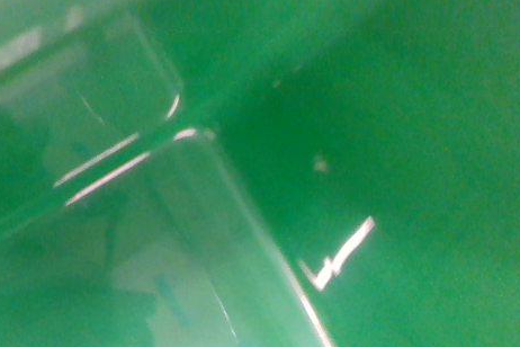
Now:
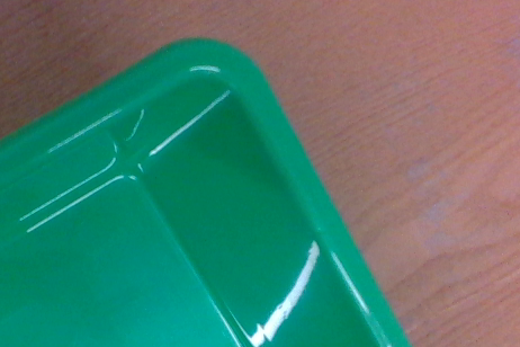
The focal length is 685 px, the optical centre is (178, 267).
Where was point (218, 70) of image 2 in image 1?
out of view
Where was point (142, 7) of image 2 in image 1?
out of view
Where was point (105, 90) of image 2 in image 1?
out of view
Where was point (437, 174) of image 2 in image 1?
out of view
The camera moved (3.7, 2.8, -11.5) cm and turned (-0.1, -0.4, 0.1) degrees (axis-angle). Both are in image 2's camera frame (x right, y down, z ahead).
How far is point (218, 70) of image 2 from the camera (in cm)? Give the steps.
Match in image 1: out of view, so can't triangulate
Estimated depth: about 15.4 cm
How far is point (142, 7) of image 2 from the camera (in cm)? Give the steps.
Match in image 1: out of view, so can't triangulate
Estimated depth: about 23.3 cm
